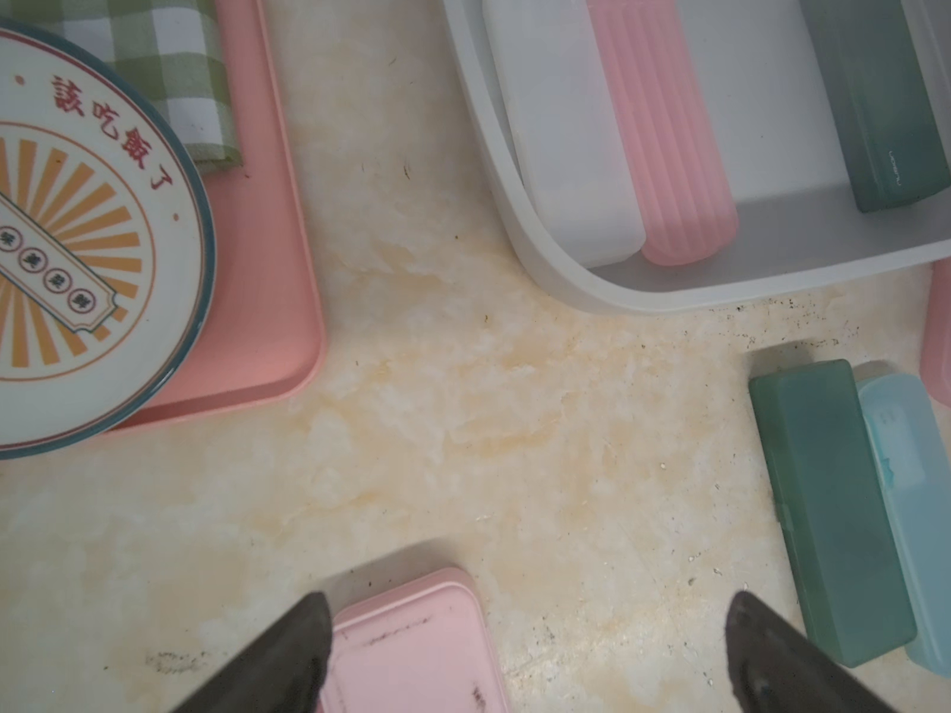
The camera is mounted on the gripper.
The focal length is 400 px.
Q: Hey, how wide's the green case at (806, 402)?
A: roughly 7.7 cm
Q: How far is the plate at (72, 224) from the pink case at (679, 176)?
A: roughly 36.5 cm
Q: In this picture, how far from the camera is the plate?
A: roughly 21.4 cm
